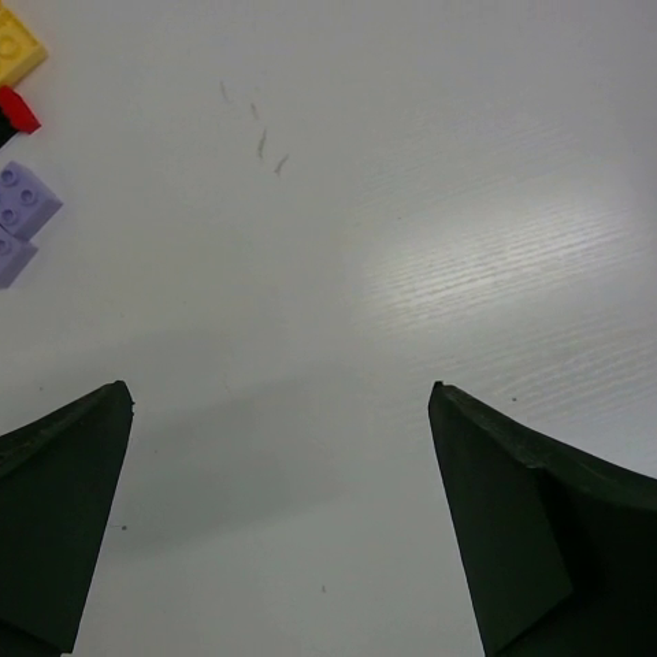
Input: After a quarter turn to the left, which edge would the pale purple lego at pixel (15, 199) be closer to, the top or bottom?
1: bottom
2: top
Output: 1
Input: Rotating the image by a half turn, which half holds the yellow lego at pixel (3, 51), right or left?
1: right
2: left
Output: 1
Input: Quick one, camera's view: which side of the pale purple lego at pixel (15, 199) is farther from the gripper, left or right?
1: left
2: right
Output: 1
